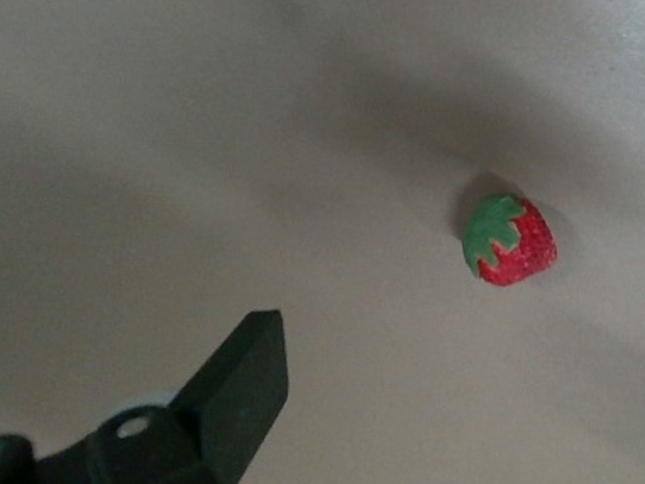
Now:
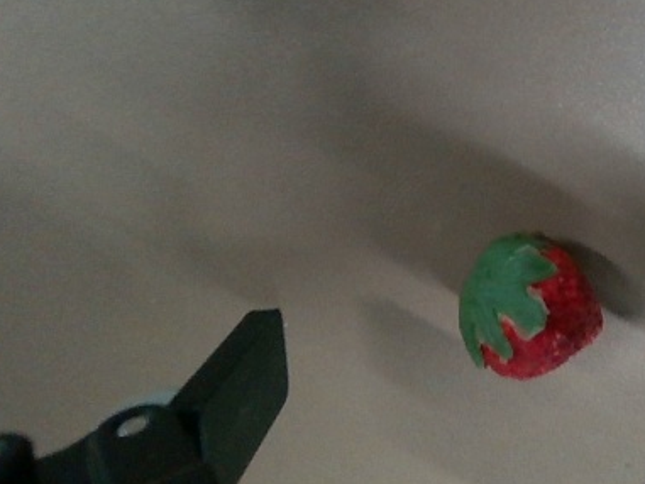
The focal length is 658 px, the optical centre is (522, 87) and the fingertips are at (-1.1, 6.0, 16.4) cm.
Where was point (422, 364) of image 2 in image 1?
[435, 276]
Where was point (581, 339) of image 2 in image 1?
[542, 258]
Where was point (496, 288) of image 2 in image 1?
[487, 224]
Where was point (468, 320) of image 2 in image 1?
[469, 246]
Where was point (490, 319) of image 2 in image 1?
[483, 243]
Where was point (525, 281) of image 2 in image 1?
[506, 218]
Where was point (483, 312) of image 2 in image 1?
[479, 239]
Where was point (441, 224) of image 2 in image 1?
[445, 182]
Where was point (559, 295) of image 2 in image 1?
[528, 228]
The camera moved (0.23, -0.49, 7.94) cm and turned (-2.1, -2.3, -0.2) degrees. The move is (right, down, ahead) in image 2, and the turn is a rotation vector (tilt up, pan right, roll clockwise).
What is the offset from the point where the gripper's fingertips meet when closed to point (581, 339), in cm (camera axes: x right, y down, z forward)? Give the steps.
Same point in image 1: (542, 258)
Lens distortion: small
Corrected for the turn = (542, 258) rotated by (2.1, 2.3, 0.2) degrees = (568, 233)
Disparity in y = 233 - 339 = -106 px
Pixels from centre = 233 - 87 = 146 px
Depth = (focal length · move down - pixels from centre · move ahead) / disparity = (658 · (-0.49) - 146 · 7.94) / (-106) = (-322.42 - 1159.24) / (-106) = -1481.66 / (-106) = 14.0 cm
Right of the camera = (x - centre x) · depth / focal length = (581 - 522) · 14.0 / 658 = 1.3 cm
Down from the camera = (y - centre y) · depth / focal length = (339 - 87) · 14.0 / 658 = 5.4 cm
From the fingertips = (right, down, depth) - fingertips = (1.3, 5.4, 14.0) - (-1.1, 6.0, 16.4) = (2.4, -0.6, -2.4) cm
Would closing now pinch that exact spot? maybe
